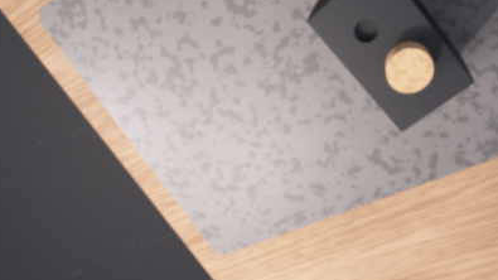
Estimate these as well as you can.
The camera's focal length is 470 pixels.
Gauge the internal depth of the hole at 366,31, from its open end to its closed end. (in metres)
0.005
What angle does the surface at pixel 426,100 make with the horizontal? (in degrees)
0
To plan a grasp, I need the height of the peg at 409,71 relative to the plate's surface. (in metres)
0.011
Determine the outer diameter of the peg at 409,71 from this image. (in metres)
0.022
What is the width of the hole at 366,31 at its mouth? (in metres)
0.012
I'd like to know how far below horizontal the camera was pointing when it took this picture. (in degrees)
60
